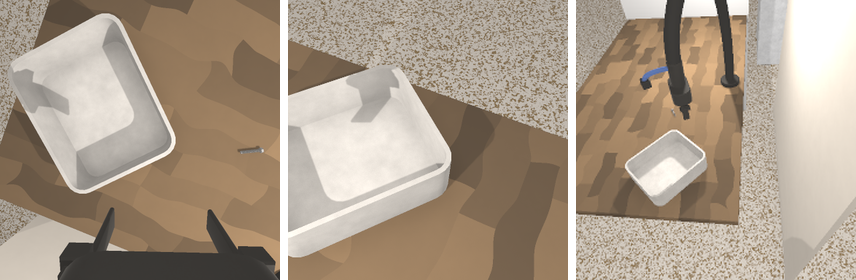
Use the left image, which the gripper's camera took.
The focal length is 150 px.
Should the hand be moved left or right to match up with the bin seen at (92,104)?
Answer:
left
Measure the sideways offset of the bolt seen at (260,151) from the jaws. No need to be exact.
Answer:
201 mm right
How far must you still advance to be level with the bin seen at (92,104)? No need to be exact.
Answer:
170 mm
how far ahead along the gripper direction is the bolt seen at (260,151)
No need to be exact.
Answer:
166 mm
